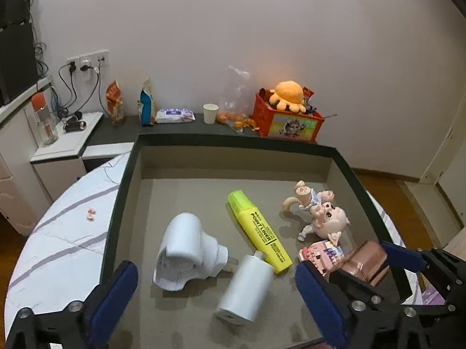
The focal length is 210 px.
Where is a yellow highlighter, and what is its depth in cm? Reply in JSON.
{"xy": [258, 231], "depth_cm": 20.6}
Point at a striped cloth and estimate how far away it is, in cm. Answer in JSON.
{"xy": [61, 249], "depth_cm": 17.8}
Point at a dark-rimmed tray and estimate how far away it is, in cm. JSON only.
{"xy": [115, 219], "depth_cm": 15.7}
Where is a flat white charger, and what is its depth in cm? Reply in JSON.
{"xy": [247, 294], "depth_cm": 13.9}
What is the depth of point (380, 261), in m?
0.128
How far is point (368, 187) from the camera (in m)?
1.486
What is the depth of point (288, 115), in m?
0.864
